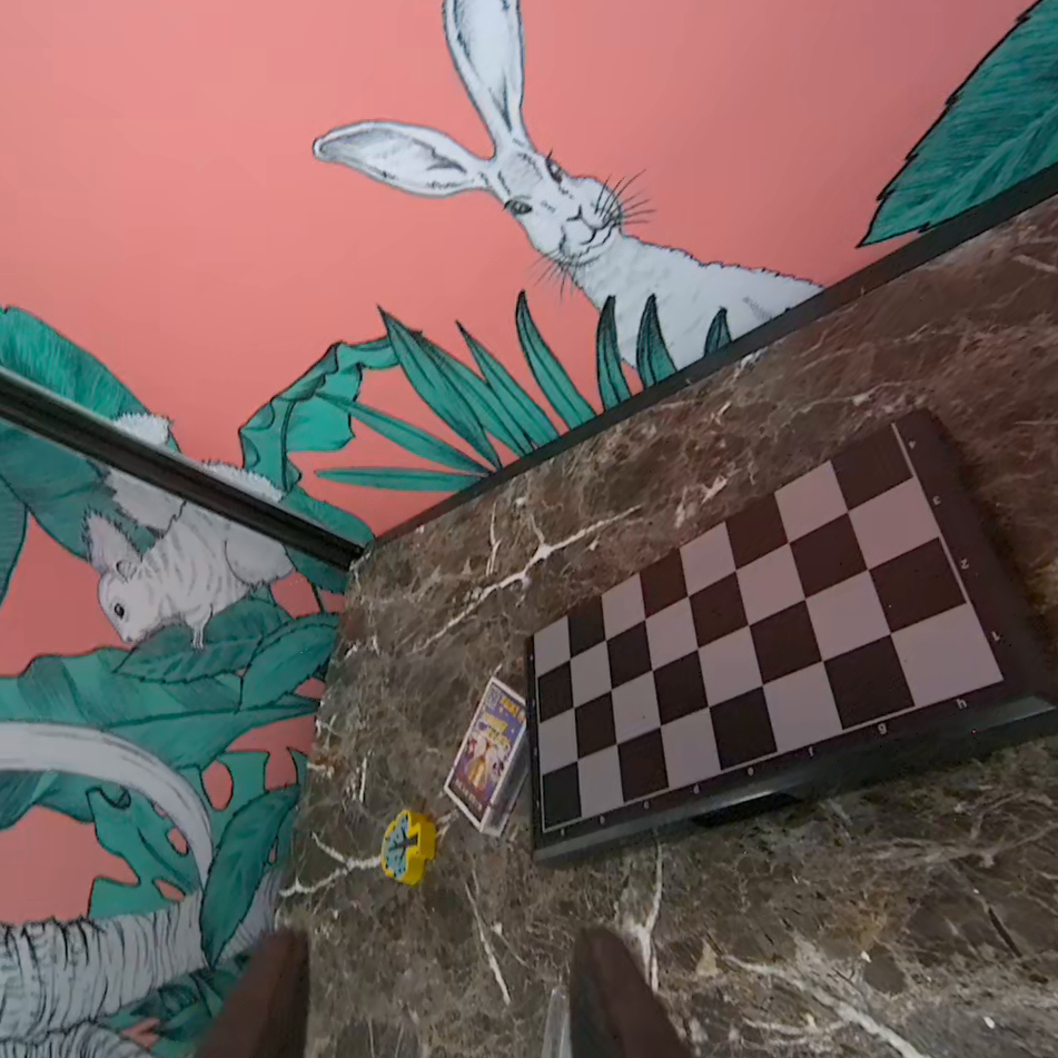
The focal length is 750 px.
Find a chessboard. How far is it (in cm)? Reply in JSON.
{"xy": [819, 652], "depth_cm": 35.3}
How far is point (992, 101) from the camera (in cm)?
38.6
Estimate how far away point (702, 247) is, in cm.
49.4
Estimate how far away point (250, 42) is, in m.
0.439
